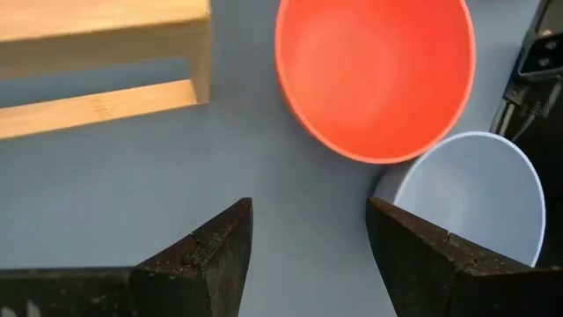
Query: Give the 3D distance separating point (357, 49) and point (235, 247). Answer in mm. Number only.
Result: 239
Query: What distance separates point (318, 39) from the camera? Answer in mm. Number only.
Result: 252
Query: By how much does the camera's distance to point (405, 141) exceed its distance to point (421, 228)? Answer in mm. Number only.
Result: 147
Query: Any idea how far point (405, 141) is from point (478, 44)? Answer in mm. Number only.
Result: 185
